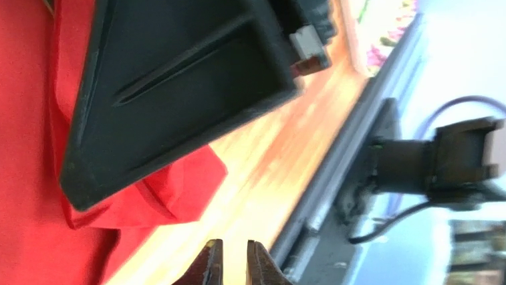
depth at the red paper napkin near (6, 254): 18.4 cm
the red paper napkin sideways correction: 9.7 cm left
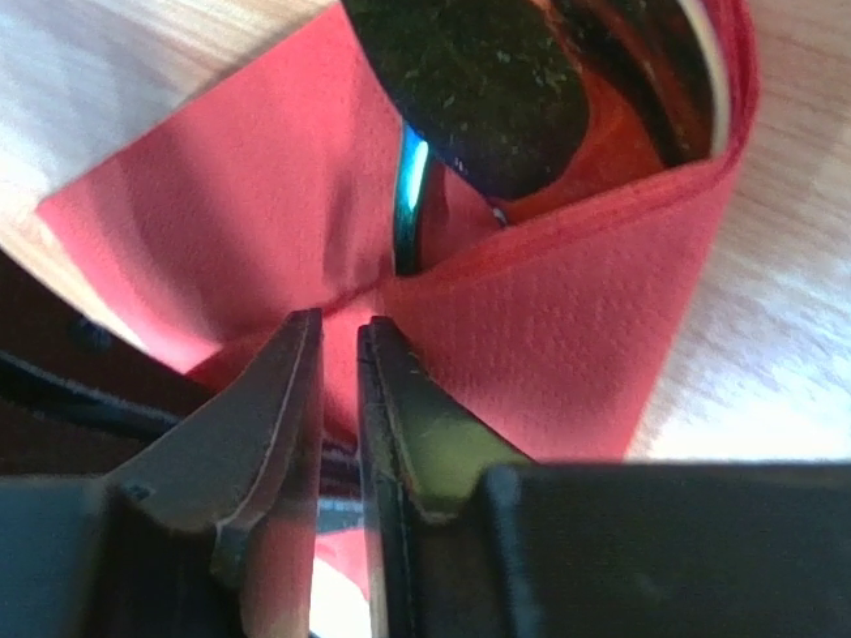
depth at the red paper napkin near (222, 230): 17.2 cm
the spoon near (535, 34) sideways correction: 2.2 cm right
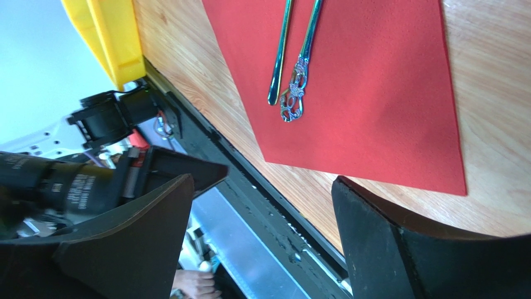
depth at the thin bright red paper napkin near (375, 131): 17.6 cm
the thin bright red paper napkin sideways correction: 7.5 cm right
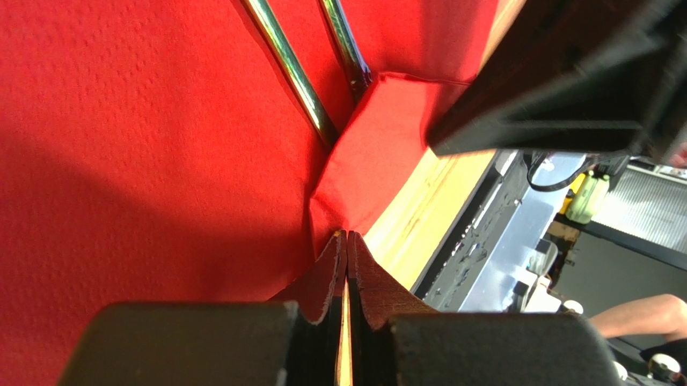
depth at the red napkin near (163, 156): 8.1 cm
the red napkin near (163, 156) sideways correction: 4.3 cm left
